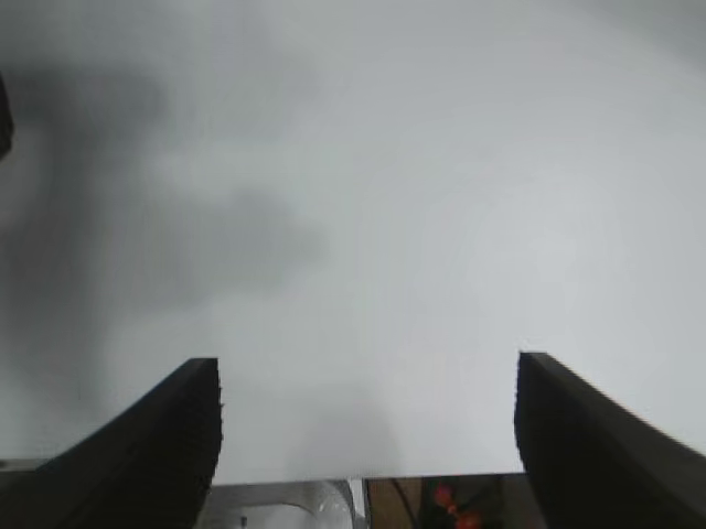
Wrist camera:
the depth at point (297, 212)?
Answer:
13.6 inches
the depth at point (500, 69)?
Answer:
13.3 inches
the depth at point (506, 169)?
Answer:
13.6 inches
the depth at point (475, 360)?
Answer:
14.0 inches
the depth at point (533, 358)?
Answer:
4.4 inches
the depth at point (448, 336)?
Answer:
13.9 inches
